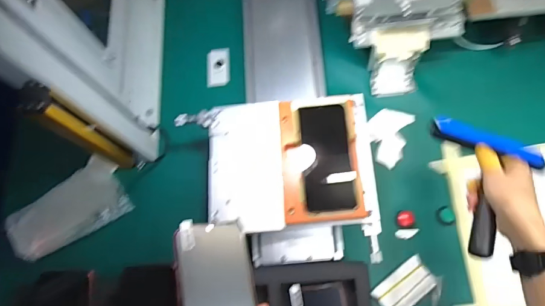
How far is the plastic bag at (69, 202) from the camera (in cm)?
64.0
